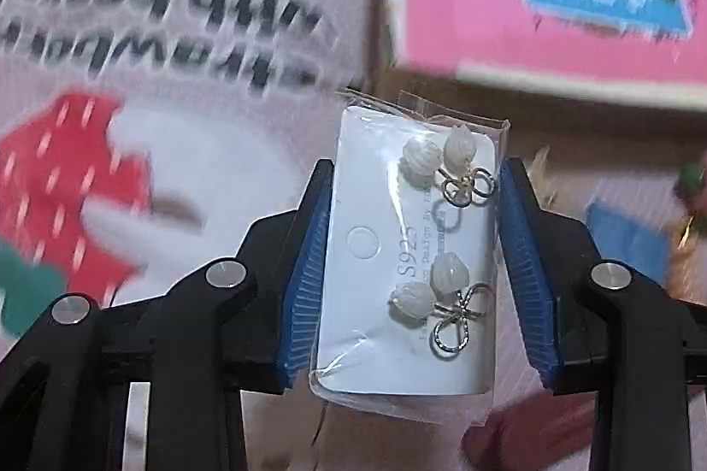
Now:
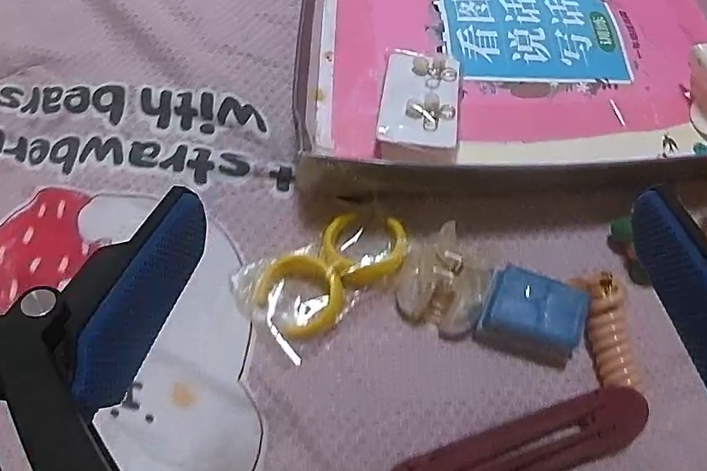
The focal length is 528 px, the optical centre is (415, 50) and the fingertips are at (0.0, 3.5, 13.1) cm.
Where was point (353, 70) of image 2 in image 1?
out of view
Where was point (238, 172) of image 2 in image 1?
[304, 79]
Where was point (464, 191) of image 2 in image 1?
[541, 120]
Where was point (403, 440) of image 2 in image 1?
[490, 383]
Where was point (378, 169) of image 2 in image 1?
[460, 88]
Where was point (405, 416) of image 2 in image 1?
[494, 356]
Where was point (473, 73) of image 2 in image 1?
[546, 5]
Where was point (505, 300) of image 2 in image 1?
[597, 237]
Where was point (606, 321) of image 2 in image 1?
[681, 269]
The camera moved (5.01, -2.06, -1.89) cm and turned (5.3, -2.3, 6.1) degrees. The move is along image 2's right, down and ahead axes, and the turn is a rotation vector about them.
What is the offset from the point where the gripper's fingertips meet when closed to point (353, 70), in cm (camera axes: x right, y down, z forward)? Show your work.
In image 1: out of view, so can't triangulate
Depth by eye ≈ 29.8 cm
Right of the camera = (x − centre x) × depth ÷ focal length = (353 − 415) × 29.8 ÷ 528 = -3.5 cm
Down from the camera = (y − centre y) × depth ÷ focal length = (70 − 50) × 29.8 ÷ 528 = 1.1 cm
Offset = (right, down, depth) − fingertips = (-3.5, 1.1, 29.8) − (0.0, 3.5, 13.1) = (-3.5, -2.4, 16.7) cm
If I closed now, would that point be between the fingertips? no
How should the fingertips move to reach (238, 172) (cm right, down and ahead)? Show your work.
In image 1: (304, 79)
Lens distortion: too large to triangulate
Depth by eye ≈ 24.3 cm
Right of the camera ≈ -8.7 cm
Down from the camera ≈ 6.0 cm
Offset = (right, down, depth) − fingertips = (-8.7, 6.0, 24.3) − (0.0, 3.5, 13.1) = (-8.7, 2.5, 11.2) cm
If I closed now, would that point be between the fingertips? no
